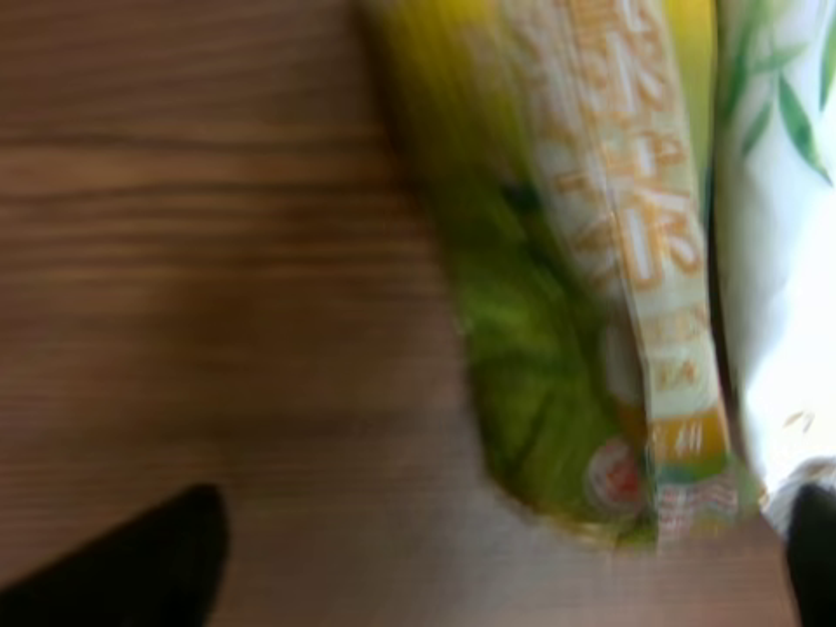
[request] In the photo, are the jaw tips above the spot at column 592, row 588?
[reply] Yes
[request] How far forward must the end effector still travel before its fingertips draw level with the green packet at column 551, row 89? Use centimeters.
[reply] Approx. 1.1 centimeters
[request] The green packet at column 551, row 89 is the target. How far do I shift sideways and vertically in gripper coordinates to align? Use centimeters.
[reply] 0.8 centimeters to the right; 6.6 centimeters up
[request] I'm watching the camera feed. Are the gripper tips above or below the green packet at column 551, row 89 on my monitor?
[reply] Below
